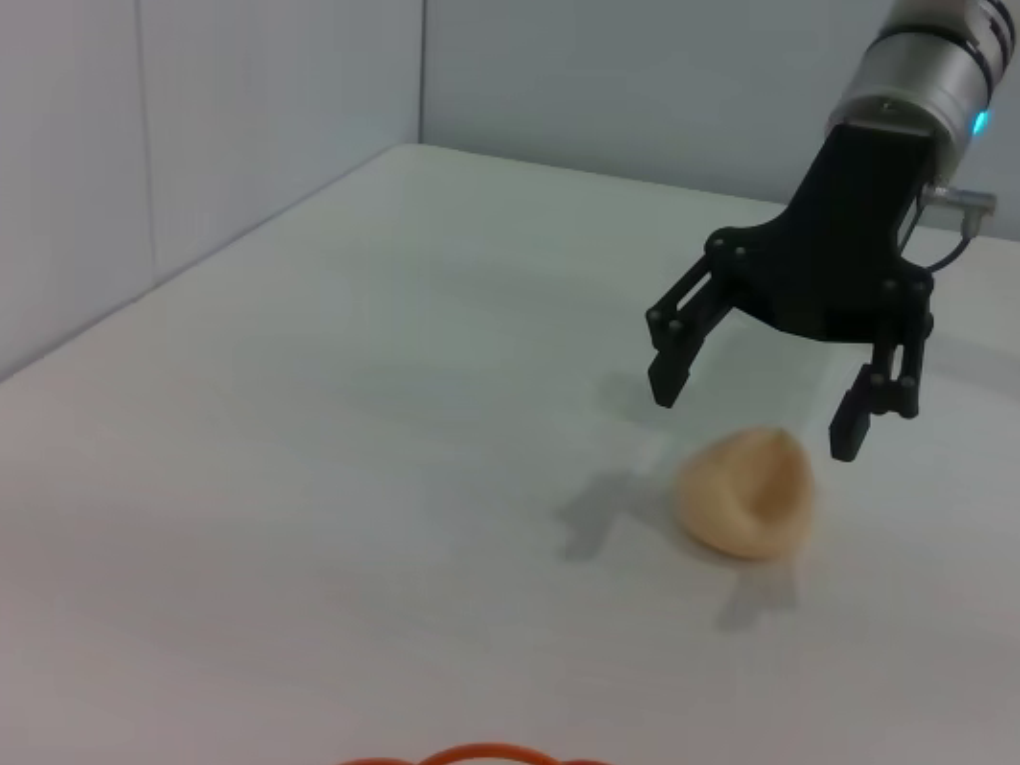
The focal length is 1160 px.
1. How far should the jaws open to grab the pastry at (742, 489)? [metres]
0.06 metres
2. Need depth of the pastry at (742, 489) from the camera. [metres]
0.48 metres
